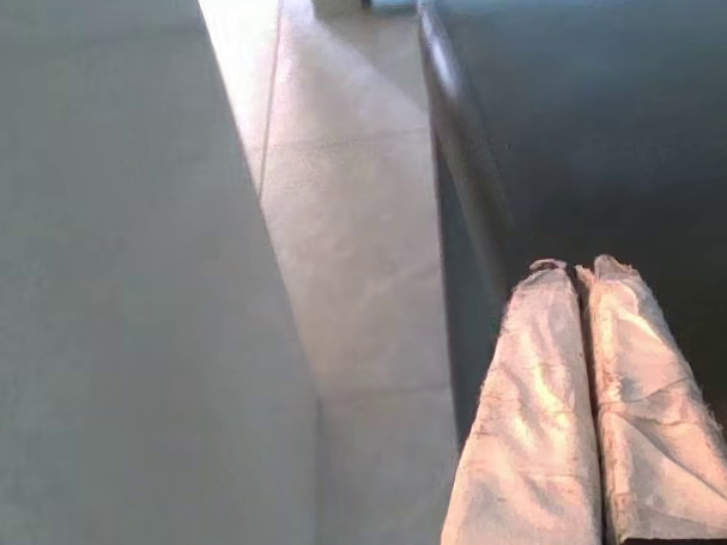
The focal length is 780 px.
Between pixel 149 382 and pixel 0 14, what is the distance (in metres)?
0.201

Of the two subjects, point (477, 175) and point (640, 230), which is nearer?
point (640, 230)

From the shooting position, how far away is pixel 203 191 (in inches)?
25.63

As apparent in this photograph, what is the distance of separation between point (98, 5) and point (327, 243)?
0.861 meters

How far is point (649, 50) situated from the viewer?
1.294ft

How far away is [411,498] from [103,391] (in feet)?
1.913

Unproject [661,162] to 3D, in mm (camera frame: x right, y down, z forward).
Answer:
(127, -48, 319)

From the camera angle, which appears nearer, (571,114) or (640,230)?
(640,230)

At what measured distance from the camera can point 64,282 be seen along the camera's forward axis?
372mm

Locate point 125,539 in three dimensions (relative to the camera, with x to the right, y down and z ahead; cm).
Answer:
(-11.3, 13.1, 39.7)

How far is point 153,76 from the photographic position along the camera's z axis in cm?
55.8

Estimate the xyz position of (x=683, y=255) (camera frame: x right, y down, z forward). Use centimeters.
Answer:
(11.8, -0.7, 27.3)

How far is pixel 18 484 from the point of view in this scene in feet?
1.009

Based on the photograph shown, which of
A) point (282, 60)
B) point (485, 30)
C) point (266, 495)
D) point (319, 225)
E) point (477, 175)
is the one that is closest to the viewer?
point (477, 175)

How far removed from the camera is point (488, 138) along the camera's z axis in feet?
1.178

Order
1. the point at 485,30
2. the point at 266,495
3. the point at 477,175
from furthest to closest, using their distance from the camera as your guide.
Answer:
the point at 266,495 > the point at 485,30 > the point at 477,175

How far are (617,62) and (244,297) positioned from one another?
17.31 inches

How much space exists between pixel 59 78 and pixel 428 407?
70.9 cm

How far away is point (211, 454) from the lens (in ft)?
1.848

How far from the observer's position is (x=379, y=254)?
4.222ft

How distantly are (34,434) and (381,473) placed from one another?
665mm

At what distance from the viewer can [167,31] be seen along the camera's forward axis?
609 millimetres

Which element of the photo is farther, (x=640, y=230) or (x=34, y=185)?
(x=34, y=185)
